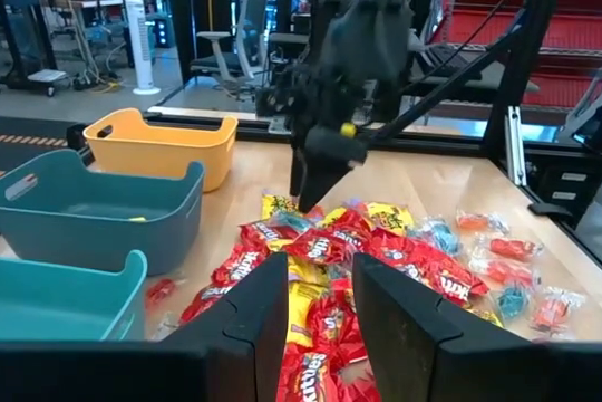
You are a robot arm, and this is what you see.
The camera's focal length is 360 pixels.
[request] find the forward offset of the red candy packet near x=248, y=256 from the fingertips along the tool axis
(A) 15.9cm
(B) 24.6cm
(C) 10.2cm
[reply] B
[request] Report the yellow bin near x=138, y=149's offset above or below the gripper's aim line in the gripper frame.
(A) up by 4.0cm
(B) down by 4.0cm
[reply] B
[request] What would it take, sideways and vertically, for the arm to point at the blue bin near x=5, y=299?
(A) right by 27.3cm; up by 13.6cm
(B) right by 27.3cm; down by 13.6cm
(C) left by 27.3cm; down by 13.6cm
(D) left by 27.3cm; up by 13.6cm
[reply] C
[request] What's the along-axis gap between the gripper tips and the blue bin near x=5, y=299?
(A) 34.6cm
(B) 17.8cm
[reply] B
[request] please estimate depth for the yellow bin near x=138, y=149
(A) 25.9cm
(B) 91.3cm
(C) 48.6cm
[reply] C
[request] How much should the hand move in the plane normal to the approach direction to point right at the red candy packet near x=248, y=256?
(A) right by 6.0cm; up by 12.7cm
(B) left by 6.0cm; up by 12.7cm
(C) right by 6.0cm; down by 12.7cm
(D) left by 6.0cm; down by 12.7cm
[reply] D
